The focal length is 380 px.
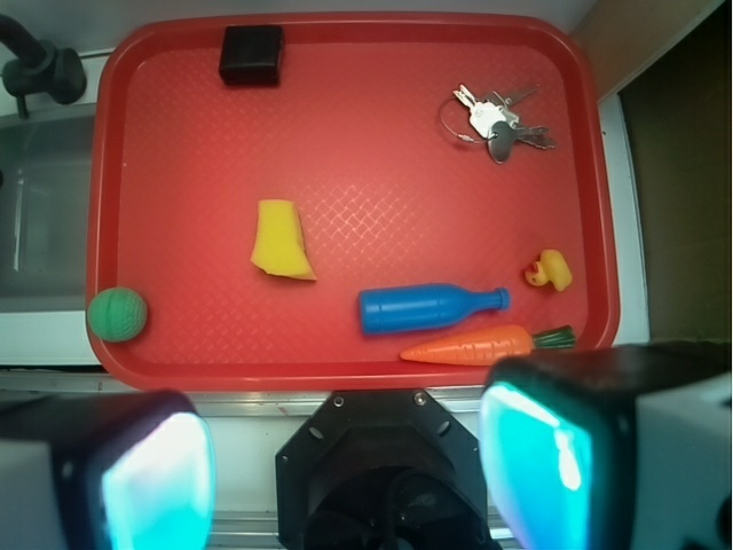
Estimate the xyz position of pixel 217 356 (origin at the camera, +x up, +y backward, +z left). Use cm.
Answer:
(-5.6, -27.5, 9.6)

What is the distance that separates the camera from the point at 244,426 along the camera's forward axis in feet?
0.911

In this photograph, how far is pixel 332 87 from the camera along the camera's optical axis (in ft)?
0.982

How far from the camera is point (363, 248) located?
28.6 centimetres

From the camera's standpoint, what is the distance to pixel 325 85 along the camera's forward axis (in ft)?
0.983

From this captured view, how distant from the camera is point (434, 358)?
0.263m

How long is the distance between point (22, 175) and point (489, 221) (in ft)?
1.264

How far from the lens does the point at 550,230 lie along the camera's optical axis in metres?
0.289

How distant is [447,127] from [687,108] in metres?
0.172

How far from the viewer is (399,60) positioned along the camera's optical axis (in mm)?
302

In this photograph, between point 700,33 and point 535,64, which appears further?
point 535,64

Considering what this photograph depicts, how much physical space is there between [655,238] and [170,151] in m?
0.387

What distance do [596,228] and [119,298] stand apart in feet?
1.160

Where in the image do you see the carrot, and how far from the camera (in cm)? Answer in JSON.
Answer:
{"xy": [470, 344], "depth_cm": 26.2}

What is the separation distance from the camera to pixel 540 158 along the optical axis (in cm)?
29.5

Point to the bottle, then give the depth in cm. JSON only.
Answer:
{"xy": [424, 307], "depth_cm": 25.7}

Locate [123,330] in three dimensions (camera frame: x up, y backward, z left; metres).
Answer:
(-0.035, -0.257, 0.157)
